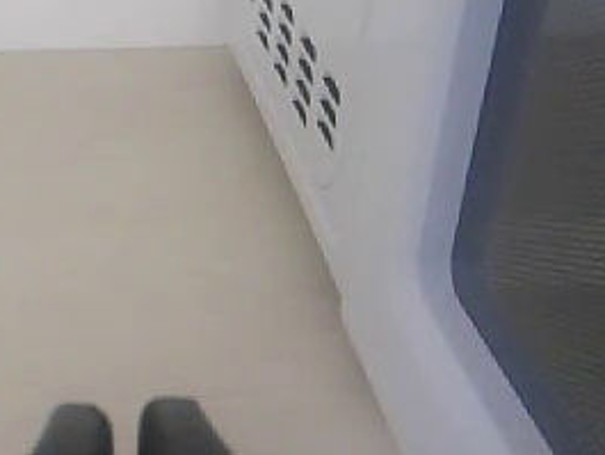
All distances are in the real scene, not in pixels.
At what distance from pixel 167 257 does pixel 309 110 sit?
0.268 feet

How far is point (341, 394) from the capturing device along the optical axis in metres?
0.39

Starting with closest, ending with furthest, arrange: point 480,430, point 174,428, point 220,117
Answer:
point 174,428, point 480,430, point 220,117

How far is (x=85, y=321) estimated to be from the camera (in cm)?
40.8

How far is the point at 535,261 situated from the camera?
30.4 cm

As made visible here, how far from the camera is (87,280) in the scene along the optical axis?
0.43 meters

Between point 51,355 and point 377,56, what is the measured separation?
0.15 metres

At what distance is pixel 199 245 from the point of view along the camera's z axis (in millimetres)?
455

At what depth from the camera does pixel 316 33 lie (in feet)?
1.44

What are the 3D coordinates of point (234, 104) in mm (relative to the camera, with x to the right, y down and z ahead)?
(-34, -62, 561)

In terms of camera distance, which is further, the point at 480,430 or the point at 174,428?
the point at 480,430

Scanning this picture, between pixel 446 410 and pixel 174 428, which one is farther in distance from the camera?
pixel 446 410

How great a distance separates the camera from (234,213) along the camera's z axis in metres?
0.48

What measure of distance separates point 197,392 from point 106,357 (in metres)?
0.04

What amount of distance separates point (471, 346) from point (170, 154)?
0.722ft

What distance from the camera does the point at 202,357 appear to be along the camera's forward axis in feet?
1.31

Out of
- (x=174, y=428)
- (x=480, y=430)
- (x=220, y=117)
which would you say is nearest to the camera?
(x=174, y=428)

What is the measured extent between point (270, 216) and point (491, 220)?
0.17 meters

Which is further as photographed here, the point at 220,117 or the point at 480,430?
the point at 220,117

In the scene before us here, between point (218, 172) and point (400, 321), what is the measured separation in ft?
0.54

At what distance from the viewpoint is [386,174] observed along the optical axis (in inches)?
14.54

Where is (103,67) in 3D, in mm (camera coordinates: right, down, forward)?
(-104, -84, 583)

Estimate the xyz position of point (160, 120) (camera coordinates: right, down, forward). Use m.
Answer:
(-0.068, -0.052, 0.540)
